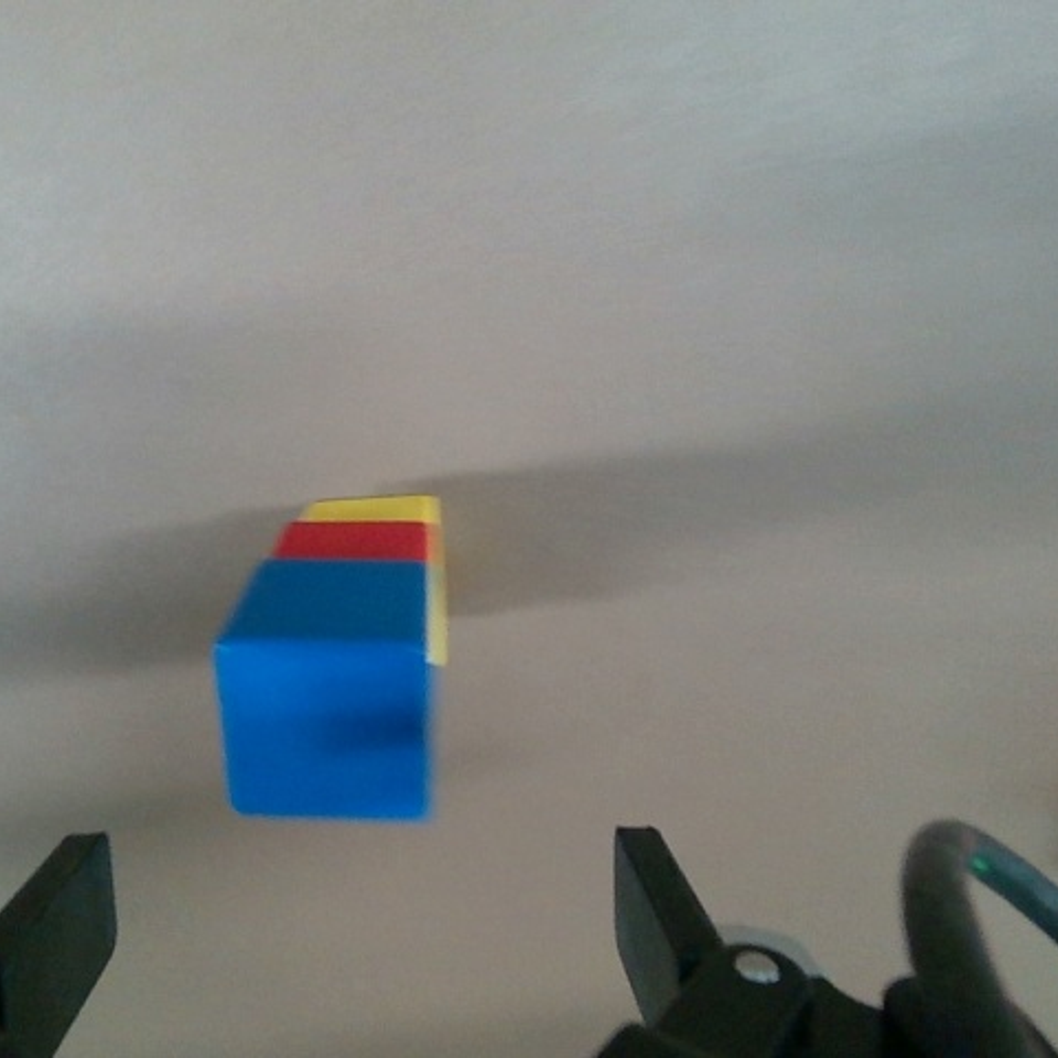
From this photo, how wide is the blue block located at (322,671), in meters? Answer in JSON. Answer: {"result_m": 0.05}
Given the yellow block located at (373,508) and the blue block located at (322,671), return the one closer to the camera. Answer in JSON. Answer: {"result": "blue block"}
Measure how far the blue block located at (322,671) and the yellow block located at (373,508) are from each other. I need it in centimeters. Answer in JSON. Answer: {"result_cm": 14}
